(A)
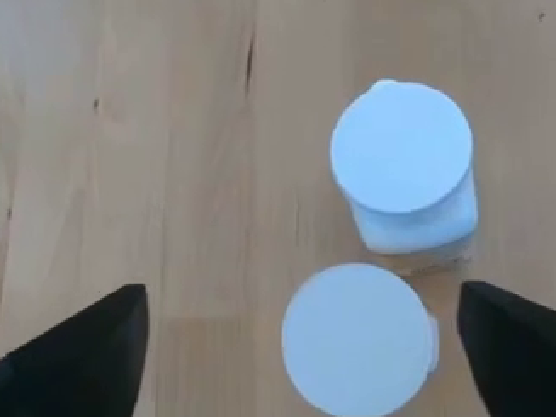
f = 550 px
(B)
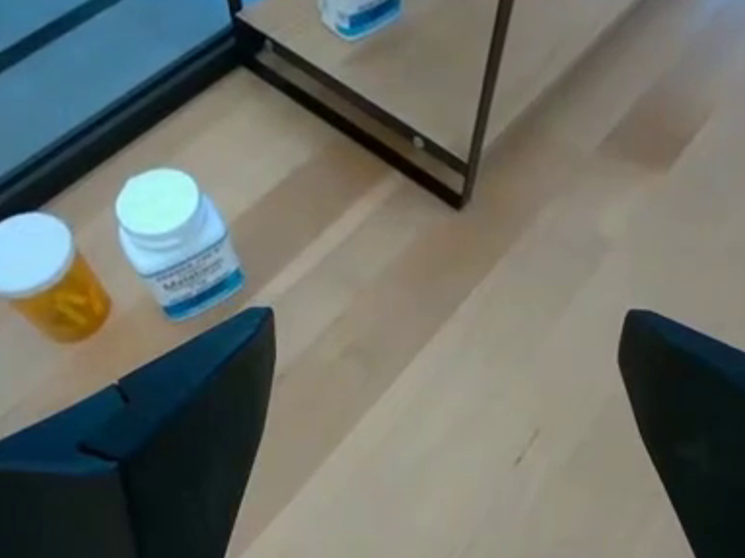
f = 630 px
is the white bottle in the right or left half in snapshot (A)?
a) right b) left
a) right
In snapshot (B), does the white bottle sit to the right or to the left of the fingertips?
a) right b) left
b) left
